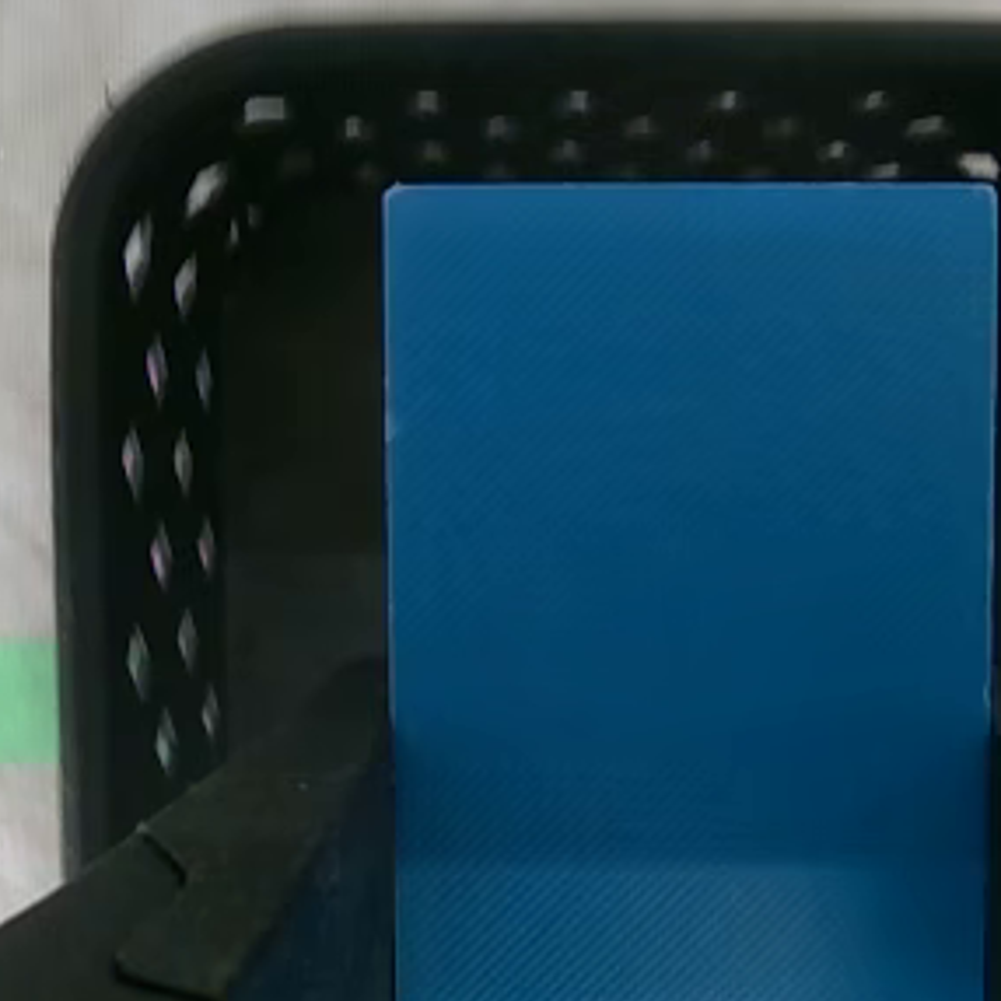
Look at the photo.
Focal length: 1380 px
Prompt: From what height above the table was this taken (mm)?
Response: 211

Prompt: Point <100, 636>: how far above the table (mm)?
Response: 55

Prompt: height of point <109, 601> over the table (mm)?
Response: 54

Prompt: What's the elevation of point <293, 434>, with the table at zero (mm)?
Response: 0

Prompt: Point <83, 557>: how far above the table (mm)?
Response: 55

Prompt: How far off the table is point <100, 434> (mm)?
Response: 54

